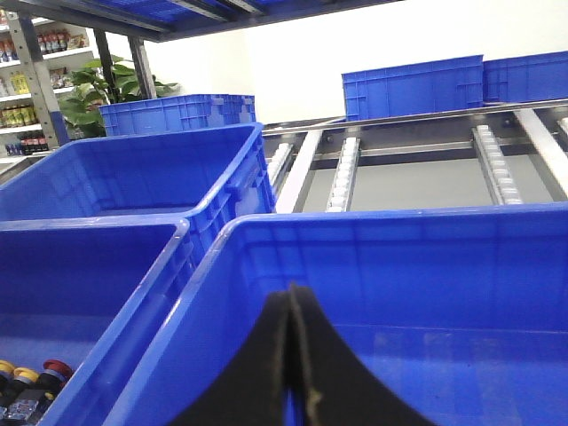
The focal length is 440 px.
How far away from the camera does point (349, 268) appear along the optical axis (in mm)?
496

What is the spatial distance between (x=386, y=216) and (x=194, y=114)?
1283 mm

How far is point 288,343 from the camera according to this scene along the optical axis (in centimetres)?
8.9

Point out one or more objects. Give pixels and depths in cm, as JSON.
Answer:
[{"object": "box", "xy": [374, 240], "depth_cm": 46.8}]

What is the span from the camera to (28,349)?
0.615 metres

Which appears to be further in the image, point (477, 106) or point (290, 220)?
point (477, 106)

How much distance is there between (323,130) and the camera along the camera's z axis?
1.131 m

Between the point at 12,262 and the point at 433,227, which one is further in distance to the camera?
the point at 12,262

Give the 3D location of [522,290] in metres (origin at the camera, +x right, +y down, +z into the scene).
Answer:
(0.252, 0.092, 0.461)

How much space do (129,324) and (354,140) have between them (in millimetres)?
821

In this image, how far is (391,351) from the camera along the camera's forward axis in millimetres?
501

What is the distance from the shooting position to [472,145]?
104.2cm

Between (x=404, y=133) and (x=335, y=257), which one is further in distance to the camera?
(x=404, y=133)

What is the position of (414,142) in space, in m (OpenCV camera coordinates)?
(0.334, -0.151, 1.095)

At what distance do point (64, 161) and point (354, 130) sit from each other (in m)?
0.671

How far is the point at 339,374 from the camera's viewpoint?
2.93 inches

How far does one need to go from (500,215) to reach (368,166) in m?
0.694

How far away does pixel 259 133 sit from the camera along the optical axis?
0.761 m
